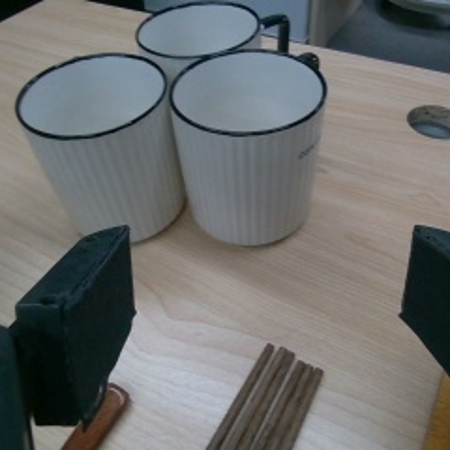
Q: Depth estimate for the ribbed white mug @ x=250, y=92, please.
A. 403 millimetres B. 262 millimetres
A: B.
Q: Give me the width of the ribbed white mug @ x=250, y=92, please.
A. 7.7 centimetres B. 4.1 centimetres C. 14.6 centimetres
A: A.
